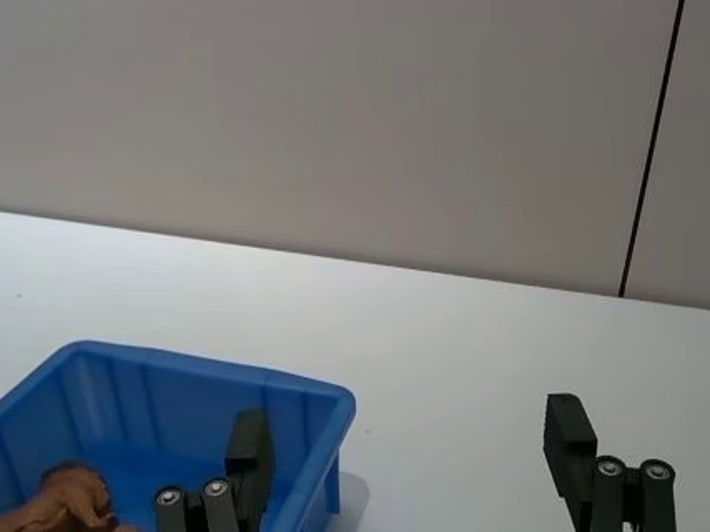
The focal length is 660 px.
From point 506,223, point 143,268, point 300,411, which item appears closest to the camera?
point 300,411

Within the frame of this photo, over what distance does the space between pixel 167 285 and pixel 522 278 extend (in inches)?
12.35

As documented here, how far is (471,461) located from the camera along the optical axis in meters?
0.404

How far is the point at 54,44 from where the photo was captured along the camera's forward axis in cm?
59.1

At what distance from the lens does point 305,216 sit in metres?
0.615

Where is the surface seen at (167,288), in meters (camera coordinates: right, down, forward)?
(-0.161, 0.019, 0.572)

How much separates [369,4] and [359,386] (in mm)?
292

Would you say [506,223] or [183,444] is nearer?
[183,444]

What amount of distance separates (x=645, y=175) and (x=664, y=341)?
0.133m

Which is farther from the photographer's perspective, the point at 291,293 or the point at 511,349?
the point at 291,293

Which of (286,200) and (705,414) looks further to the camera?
(286,200)

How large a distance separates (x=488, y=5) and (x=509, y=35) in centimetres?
2.8

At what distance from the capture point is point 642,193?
1.707ft

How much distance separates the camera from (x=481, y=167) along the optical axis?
1.790 feet

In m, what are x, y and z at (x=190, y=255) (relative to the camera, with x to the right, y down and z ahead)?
(-0.153, -0.011, 0.622)

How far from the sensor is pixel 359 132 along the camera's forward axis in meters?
0.560

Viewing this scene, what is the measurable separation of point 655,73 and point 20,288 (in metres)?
0.542

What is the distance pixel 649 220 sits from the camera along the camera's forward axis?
0.527 metres

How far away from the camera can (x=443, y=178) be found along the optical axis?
22.05 inches

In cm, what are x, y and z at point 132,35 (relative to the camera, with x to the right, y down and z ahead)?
(-19.1, -19.9, 56.9)

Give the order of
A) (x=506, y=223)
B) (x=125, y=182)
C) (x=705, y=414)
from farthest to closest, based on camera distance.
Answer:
(x=125, y=182) → (x=506, y=223) → (x=705, y=414)

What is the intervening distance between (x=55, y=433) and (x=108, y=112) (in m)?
0.340

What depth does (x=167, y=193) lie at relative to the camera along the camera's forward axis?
0.642 meters
